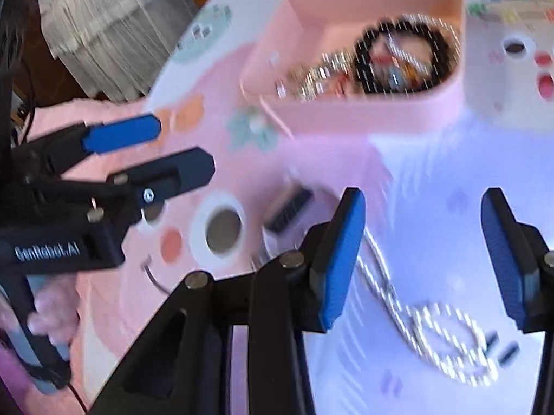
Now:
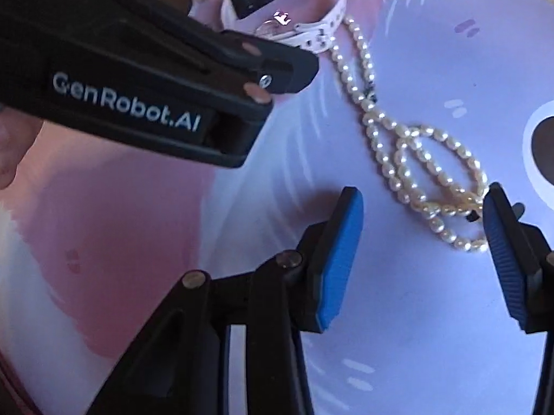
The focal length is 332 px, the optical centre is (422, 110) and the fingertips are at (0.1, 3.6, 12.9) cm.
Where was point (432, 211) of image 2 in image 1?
[448, 363]
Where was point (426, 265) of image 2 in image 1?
[449, 396]
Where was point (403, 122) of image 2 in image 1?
[413, 302]
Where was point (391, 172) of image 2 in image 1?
[413, 343]
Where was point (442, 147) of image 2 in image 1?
[452, 321]
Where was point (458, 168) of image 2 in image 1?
[465, 334]
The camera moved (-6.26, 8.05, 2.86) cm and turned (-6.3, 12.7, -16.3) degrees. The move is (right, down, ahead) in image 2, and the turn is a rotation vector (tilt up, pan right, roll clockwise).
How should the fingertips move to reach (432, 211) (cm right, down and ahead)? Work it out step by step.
Match in image 1: (448, 363)
Lens distortion: too large to triangulate
Depth by eye ≈ 12.9 cm
Right of the camera ≈ 0.4 cm
Down from the camera ≈ 4.1 cm
Offset = (right, down, depth) - fingertips = (0.4, 4.1, 12.9) - (0.1, 3.6, 12.9) = (0.3, 0.5, 0.0) cm
Between the fingers? yes
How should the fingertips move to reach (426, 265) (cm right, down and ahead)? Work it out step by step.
Match in image 1: (449, 396)
Lens distortion: too large to triangulate
Depth by eye ≈ 12.1 cm
Right of the camera ≈ 0.2 cm
Down from the camera ≈ 6.1 cm
Offset = (right, down, depth) - fingertips = (0.2, 6.1, 12.1) - (0.1, 3.6, 12.9) = (0.1, 2.5, -0.8) cm
Between the fingers? no
